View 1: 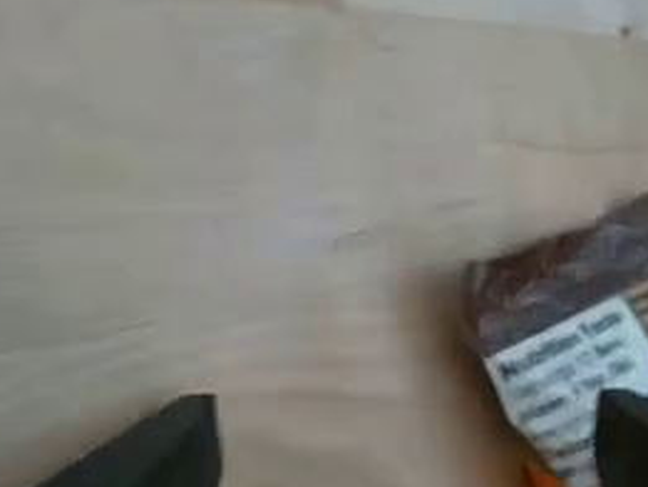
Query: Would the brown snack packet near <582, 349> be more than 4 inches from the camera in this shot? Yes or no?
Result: yes
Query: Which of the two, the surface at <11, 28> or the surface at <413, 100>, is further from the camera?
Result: the surface at <413, 100>
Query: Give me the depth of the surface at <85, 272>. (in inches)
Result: 3.9 inches
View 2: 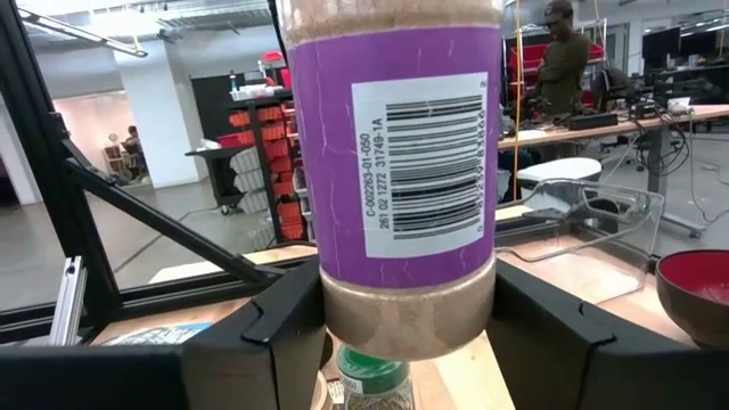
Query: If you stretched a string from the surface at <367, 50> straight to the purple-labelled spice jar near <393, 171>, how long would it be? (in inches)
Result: 0.9 inches
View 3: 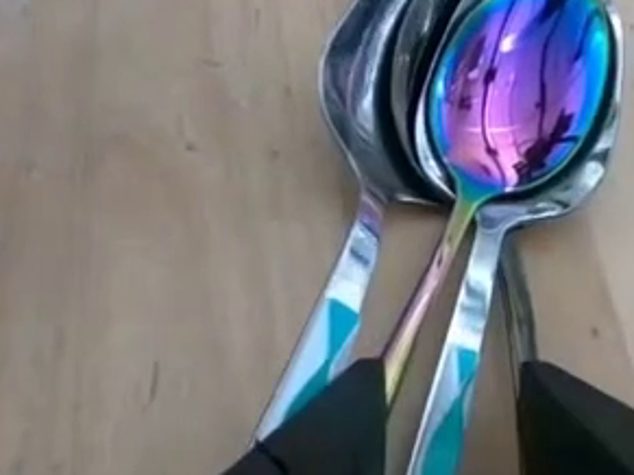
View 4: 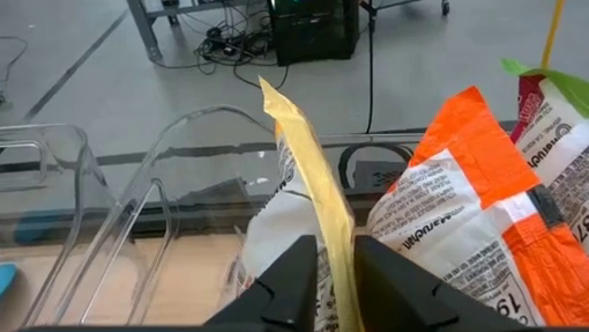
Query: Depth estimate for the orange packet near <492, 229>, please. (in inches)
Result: 3.9 inches
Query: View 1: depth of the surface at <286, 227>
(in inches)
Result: 4.7 inches
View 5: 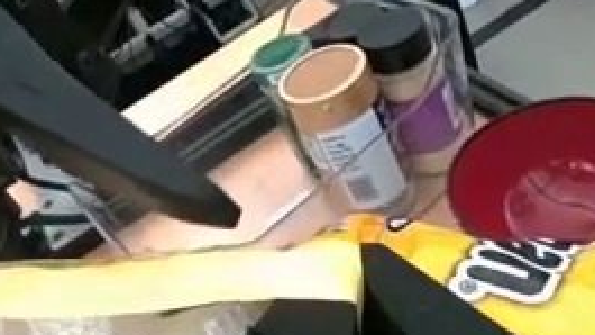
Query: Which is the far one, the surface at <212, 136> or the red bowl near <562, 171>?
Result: the surface at <212, 136>
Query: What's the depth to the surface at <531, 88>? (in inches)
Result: 72.7 inches
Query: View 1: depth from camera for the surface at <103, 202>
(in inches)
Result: 4.0 inches
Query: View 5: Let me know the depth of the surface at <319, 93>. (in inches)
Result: 17.9 inches
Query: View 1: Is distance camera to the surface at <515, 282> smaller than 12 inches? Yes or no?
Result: yes
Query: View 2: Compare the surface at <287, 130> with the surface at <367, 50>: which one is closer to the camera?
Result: the surface at <367, 50>
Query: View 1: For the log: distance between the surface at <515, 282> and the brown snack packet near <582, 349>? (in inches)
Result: 0.7 inches
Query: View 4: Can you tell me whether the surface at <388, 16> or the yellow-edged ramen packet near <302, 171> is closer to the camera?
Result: the yellow-edged ramen packet near <302, 171>
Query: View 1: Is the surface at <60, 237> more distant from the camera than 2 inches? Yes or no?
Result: yes
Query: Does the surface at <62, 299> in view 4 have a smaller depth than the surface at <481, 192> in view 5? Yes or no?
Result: yes
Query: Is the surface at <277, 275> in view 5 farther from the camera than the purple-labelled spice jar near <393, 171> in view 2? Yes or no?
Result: yes
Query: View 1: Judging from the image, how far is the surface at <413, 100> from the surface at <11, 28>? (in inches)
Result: 2.7 inches
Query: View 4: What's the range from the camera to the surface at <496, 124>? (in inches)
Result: 4.6 inches
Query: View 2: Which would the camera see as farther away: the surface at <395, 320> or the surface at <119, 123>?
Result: the surface at <119, 123>
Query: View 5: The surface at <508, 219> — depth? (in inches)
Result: 16.1 inches
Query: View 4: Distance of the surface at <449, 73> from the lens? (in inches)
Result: 78.2 inches
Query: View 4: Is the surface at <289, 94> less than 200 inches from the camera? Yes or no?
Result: yes
